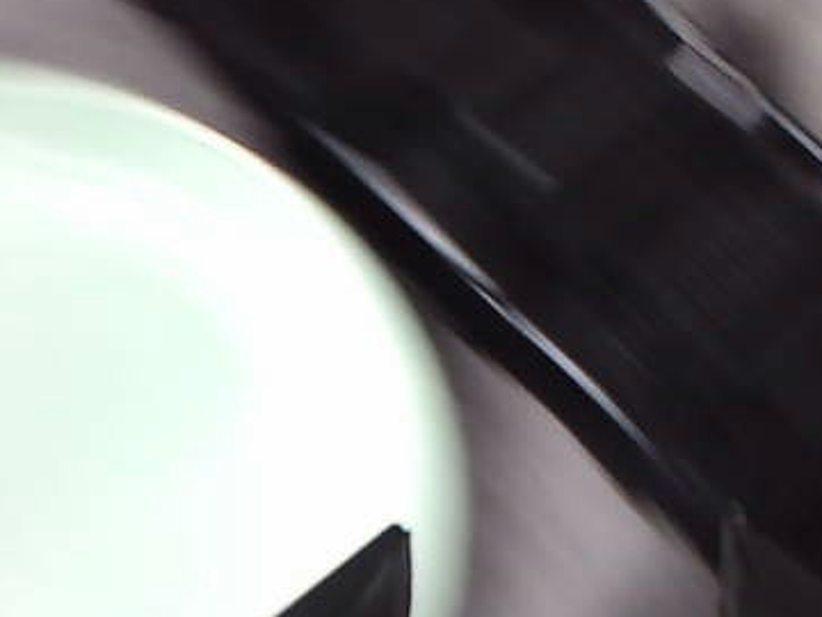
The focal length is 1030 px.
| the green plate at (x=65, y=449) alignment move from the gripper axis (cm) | 12 left, 4 down |
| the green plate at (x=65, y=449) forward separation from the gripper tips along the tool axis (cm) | 11 |
